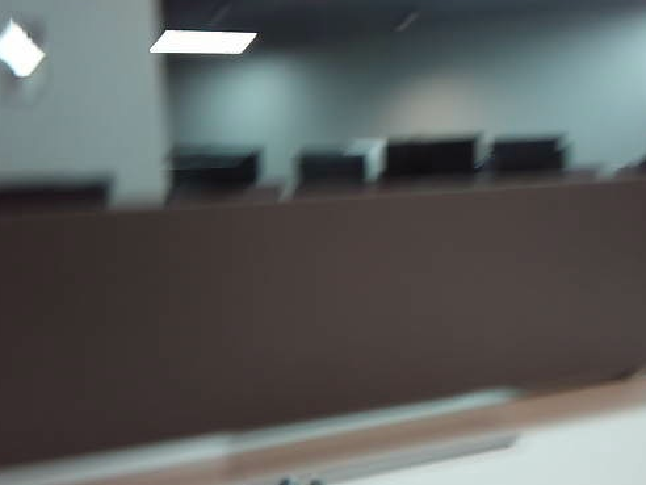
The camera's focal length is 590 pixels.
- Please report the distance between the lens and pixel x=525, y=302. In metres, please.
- 0.919 metres
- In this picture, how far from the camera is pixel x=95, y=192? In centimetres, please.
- 116.5 centimetres
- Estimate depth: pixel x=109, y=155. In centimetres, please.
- 229.9 centimetres
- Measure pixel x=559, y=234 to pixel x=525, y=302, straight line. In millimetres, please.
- 119 millimetres
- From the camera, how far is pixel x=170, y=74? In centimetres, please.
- 481.2 centimetres
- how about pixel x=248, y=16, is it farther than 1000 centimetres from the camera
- no
